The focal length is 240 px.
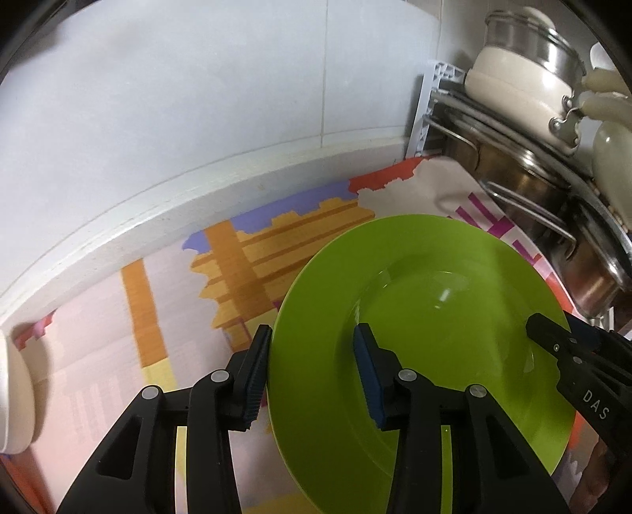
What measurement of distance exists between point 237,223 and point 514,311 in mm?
241

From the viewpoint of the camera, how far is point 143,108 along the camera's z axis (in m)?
0.113

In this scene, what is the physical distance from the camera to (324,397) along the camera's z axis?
9.7 cm

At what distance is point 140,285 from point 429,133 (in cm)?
34.4

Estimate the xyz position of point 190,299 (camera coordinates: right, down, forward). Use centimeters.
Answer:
(-9.0, 2.2, 16.2)

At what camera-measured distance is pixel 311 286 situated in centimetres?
12.7

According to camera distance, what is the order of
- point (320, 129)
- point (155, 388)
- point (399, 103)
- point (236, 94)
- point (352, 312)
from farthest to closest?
point (399, 103)
point (320, 129)
point (236, 94)
point (352, 312)
point (155, 388)

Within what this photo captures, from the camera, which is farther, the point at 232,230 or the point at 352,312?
the point at 232,230

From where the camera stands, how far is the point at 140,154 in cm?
13.6

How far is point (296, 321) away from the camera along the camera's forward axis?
115mm

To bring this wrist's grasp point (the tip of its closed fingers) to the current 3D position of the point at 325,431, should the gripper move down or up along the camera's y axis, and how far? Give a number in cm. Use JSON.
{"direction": "down", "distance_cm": 3.4}

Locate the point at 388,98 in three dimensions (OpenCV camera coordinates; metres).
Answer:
(0.086, -0.196, 0.222)

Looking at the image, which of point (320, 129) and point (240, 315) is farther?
point (320, 129)

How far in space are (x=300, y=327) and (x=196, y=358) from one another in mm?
79

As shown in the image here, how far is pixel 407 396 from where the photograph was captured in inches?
2.70

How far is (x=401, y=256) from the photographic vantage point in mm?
151

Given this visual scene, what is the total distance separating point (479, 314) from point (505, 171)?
15.5cm

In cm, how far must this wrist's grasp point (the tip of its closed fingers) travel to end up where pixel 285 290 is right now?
4.9

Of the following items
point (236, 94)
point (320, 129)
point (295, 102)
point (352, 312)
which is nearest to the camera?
point (352, 312)

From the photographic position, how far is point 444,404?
6.4cm

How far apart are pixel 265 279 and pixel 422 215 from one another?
12.7cm

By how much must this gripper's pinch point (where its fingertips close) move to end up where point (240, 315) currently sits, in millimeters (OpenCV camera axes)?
(-49, -3, 27)

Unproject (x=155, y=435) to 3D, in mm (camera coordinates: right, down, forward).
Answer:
(-46, 49, 47)

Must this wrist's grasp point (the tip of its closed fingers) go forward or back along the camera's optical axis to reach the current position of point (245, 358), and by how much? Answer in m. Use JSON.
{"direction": "back", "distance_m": 0.042}

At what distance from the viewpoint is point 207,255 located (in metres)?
0.183

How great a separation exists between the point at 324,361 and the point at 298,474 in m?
0.054
